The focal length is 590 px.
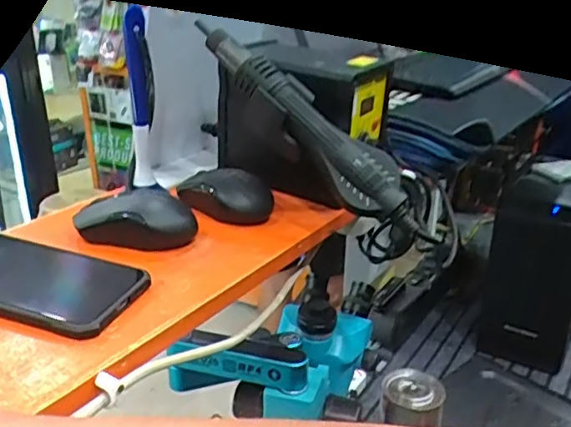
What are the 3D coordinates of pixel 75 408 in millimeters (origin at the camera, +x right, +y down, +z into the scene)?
(-120, 111, 339)

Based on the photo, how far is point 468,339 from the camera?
48.13 inches

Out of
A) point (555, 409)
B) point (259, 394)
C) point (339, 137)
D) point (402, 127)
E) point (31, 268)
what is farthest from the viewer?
point (555, 409)

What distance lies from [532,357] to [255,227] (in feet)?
2.774

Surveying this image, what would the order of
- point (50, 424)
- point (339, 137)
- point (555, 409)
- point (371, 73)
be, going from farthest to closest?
point (555, 409) → point (371, 73) → point (339, 137) → point (50, 424)

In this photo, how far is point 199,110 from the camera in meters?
0.732

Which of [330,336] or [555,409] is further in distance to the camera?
[555,409]

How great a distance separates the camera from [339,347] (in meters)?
0.780

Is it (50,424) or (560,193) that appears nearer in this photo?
(50,424)

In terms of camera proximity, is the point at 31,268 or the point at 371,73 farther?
the point at 371,73

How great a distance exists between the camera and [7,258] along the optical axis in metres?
0.447

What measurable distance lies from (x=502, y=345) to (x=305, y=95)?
33.43 inches

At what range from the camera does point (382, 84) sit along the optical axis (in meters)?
0.647

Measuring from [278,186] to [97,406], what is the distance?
32.8 cm

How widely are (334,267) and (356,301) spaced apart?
376 mm

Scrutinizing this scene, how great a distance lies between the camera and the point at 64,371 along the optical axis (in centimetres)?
35.3

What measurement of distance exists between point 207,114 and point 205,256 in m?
0.282

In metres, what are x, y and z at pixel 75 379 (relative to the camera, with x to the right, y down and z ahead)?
(-0.123, 0.097, 0.347)

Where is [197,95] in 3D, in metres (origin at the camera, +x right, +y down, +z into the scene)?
(-0.107, -0.144, 0.723)

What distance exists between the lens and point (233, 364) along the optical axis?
66.4 cm

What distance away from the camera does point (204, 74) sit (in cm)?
70.0

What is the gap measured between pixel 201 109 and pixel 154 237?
279mm

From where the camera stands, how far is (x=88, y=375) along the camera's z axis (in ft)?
1.151
